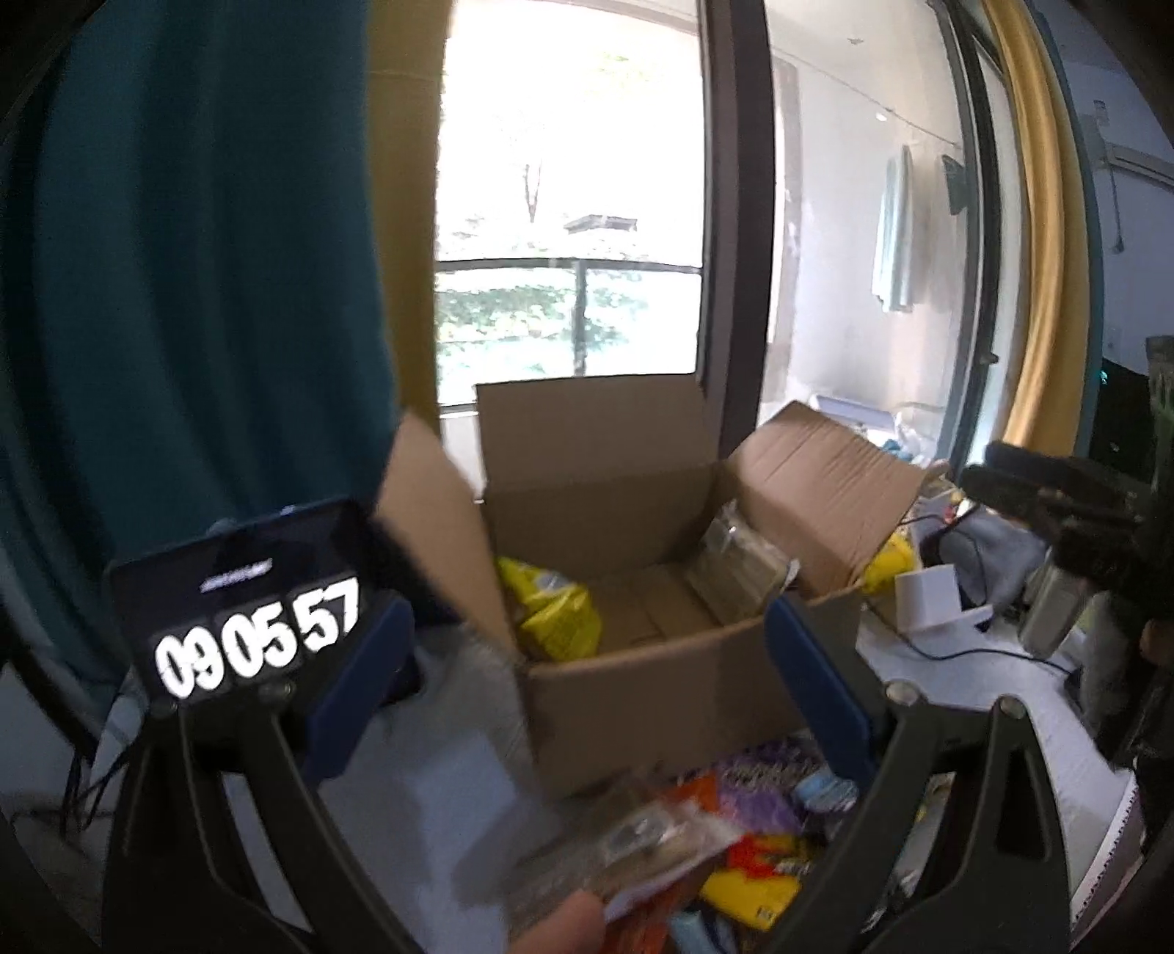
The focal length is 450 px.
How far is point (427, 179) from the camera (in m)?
0.25
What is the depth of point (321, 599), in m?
0.30
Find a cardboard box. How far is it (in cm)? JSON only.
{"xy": [609, 481], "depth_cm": 47.0}
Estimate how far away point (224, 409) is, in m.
0.25
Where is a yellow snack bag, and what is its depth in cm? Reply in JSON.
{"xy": [564, 627], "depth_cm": 30.9}
